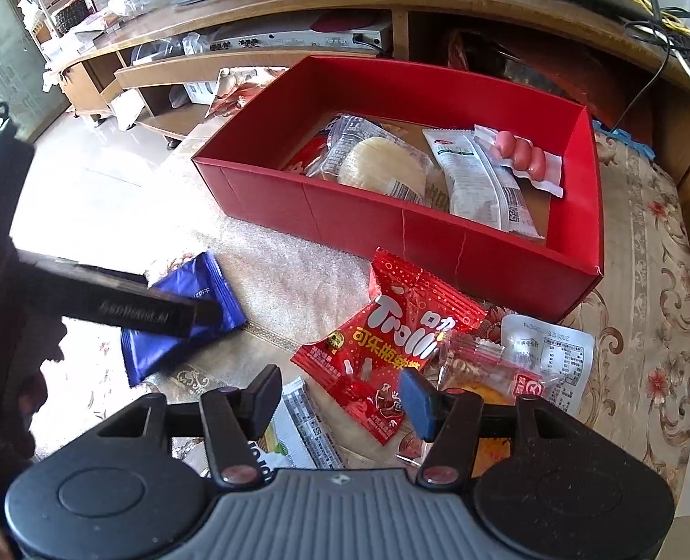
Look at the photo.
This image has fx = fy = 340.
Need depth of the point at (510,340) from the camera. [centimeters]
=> Roughly 18.6 cm.
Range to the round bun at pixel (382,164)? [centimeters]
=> Roughly 22.1 cm.
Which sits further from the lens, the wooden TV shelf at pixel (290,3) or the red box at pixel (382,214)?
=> The wooden TV shelf.
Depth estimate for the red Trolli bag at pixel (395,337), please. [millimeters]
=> Roughly 197 mm.
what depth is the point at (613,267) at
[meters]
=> Roughly 0.209 m.
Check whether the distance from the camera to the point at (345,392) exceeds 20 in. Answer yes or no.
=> No.
